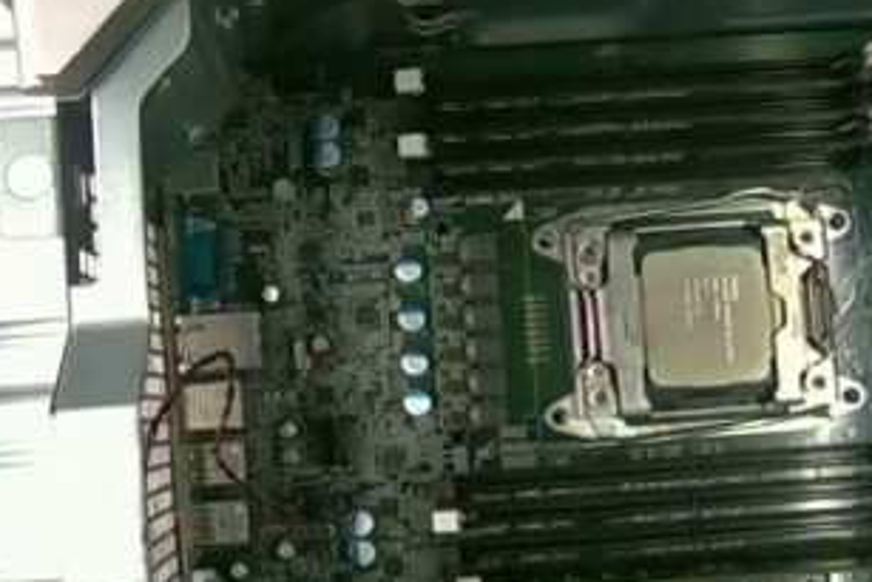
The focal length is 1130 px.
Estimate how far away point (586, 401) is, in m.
0.354
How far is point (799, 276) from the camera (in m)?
0.356
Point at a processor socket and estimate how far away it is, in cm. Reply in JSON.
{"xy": [702, 296], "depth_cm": 35.2}
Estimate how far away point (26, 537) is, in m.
0.372
